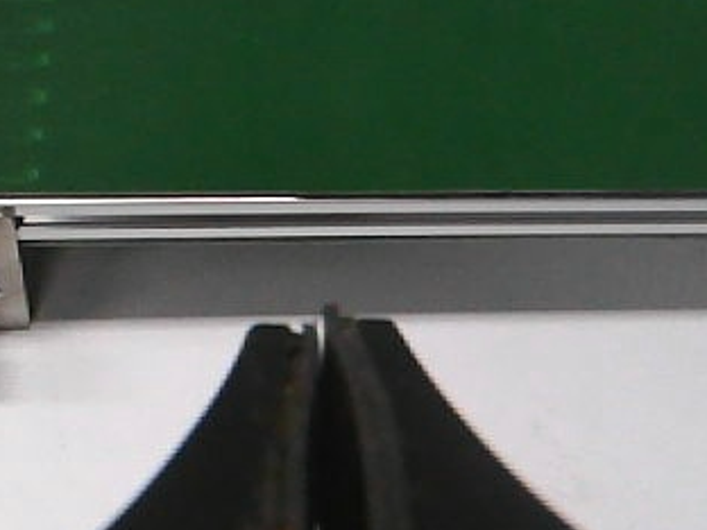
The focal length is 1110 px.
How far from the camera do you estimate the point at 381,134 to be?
0.34 meters

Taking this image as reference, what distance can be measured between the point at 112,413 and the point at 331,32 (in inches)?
5.53

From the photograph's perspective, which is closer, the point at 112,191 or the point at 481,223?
the point at 112,191

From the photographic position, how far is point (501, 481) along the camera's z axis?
0.09m

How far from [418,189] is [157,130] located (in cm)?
8.0

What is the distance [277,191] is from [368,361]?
218mm

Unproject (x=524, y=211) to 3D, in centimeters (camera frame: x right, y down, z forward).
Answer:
(5.1, -1.6, 33.6)

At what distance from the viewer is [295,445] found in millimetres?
94

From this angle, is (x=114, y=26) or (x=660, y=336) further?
(x=660, y=336)

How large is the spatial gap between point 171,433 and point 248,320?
47 mm

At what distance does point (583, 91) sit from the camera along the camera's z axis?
35.6 centimetres

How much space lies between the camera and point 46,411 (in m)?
0.35

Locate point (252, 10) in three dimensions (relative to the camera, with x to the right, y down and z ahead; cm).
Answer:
(-3.3, -8.4, 36.0)

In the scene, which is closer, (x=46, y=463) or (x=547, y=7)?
(x=46, y=463)

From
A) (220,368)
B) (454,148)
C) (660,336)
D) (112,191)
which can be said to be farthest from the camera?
(660,336)

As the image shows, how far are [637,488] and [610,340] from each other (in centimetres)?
5.2

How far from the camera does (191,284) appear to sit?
384 millimetres

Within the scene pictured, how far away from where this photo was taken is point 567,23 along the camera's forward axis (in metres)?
0.37

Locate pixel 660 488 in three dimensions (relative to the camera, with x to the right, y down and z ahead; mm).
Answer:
(96, 69, 366)

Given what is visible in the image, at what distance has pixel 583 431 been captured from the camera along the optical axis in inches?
14.70

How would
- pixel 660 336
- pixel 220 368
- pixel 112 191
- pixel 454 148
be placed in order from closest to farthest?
pixel 112 191 → pixel 454 148 → pixel 220 368 → pixel 660 336

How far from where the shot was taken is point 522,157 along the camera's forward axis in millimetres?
340

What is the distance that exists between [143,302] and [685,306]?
0.19m
